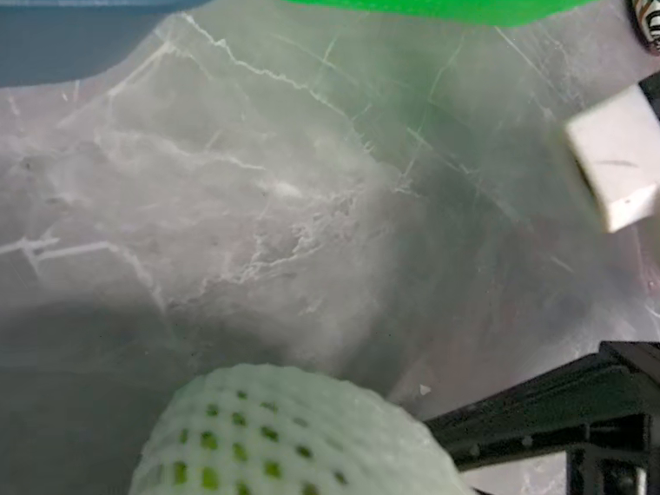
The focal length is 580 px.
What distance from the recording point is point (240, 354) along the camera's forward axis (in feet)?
0.601

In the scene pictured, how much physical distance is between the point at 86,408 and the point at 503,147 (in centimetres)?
22.8

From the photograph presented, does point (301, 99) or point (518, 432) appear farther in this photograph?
point (301, 99)

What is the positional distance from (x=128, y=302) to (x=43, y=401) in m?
0.032

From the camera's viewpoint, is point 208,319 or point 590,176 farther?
point 208,319

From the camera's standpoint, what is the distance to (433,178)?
259mm

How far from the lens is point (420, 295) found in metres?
0.239

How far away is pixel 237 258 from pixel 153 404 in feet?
0.165

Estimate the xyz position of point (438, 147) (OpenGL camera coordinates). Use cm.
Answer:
(4.8, 4.2, -26.5)

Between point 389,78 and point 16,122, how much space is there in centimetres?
15.2

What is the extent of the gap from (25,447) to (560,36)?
0.353 meters

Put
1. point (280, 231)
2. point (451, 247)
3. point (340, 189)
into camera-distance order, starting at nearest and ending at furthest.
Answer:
point (280, 231), point (340, 189), point (451, 247)

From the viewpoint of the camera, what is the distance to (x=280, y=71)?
216mm

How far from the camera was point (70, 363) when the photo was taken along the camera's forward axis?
15.2 centimetres

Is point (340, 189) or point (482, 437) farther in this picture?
point (340, 189)

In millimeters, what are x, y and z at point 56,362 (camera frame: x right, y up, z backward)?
(-72, -28, -150)

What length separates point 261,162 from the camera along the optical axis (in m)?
0.203

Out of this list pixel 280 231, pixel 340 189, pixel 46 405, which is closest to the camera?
pixel 46 405

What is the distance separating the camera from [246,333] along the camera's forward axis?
18.6cm

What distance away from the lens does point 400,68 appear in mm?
260

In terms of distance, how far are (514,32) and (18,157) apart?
270mm

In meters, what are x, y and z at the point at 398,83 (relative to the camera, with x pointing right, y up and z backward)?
(0.029, 0.067, -0.257)

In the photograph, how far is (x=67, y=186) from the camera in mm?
161
